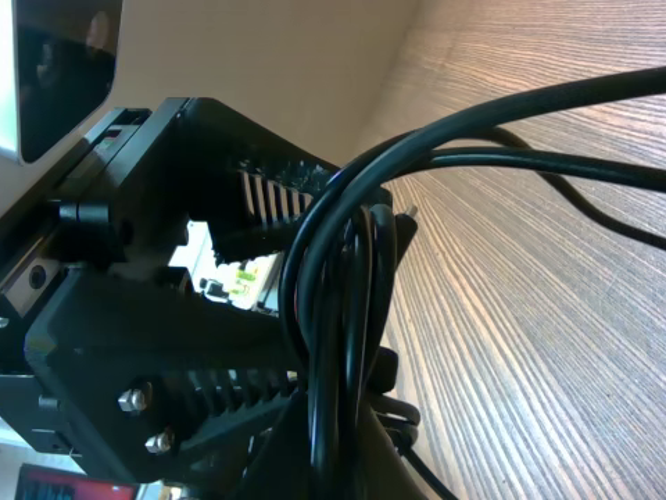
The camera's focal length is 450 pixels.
Compared with the point at (x=443, y=446), is the point at (x=348, y=325) farther from the camera?
(1) No (2) Yes
Answer: 1
How far into the scene is the point at (x=532, y=453), counting from the camera?
(1) 41.5 centimeters (2) 23.8 centimeters (3) 126.5 centimeters (4) 72.4 centimeters
Answer: 2
Can you tell how far the point at (x=153, y=204) is from the camera?
(1) 7.4 centimeters (2) 13.7 centimeters
Answer: 2
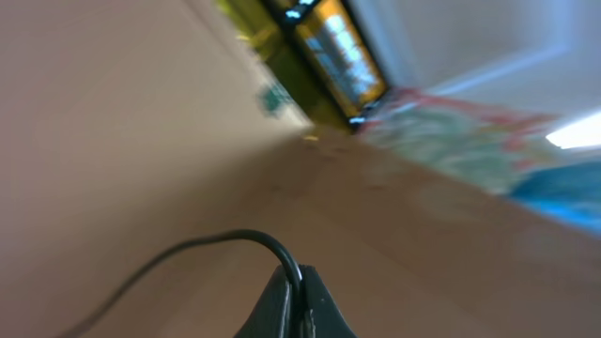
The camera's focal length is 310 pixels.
Compared with the point at (x=538, y=138), is the point at (x=297, y=294) farther from the camera?
(1) No (2) Yes
Answer: 1
How far into the scene is the point at (x=146, y=169), counting from the camera?
(1) 11.7 centimeters (2) 42.1 centimeters (3) 79.8 centimeters (4) 22.2 centimeters
Answer: 2
Can you tell how far the point at (x=443, y=37) is from the camera?
(1) 25.9 centimeters (2) 121.9 centimeters (3) 56.2 centimeters
Answer: 2
